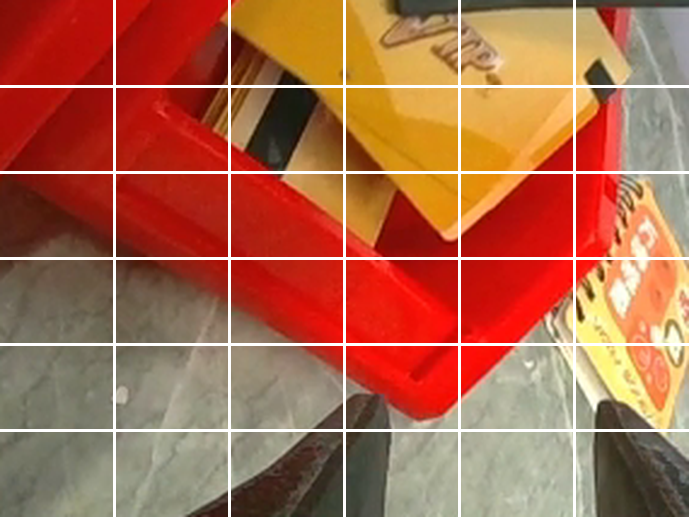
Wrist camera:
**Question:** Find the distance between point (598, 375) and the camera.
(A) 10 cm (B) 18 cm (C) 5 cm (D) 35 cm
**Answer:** D

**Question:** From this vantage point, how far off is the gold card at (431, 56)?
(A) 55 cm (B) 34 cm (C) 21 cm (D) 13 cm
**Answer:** C

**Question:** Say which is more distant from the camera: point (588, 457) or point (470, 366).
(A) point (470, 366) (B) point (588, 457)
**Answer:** B

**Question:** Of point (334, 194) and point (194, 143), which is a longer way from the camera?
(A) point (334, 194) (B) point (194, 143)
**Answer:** A

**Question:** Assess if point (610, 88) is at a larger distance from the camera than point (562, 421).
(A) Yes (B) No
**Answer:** B

